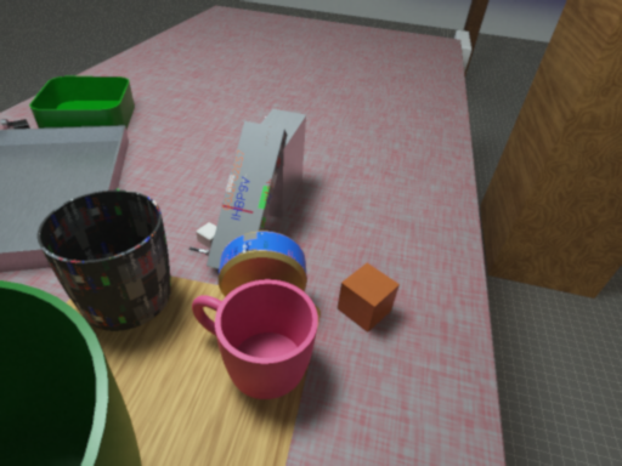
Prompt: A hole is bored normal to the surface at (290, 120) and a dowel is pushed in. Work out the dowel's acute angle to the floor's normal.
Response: 0 deg

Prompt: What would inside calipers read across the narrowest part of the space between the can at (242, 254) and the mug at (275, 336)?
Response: 0.014 m

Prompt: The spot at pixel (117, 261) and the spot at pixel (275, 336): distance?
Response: 0.158 m

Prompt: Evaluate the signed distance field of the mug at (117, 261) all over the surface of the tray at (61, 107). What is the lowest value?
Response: 0.271 m

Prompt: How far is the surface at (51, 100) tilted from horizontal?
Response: 90 deg

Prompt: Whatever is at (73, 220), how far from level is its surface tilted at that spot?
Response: 89 deg

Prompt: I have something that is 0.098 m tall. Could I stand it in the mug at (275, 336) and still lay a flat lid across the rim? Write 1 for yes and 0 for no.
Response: 0

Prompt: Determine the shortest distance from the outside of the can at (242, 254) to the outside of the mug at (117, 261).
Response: 0.049 m

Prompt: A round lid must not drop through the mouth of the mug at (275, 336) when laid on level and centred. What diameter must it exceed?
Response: 0.074 m

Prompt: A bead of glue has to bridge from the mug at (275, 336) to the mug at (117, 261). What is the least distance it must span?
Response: 0.042 m

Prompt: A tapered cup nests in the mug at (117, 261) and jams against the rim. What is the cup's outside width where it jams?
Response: 0.095 m

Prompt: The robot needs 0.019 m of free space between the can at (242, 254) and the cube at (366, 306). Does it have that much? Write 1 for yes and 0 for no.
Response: 1

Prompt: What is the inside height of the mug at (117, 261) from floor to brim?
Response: 0.094 m

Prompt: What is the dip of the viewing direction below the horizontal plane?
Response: 41 deg

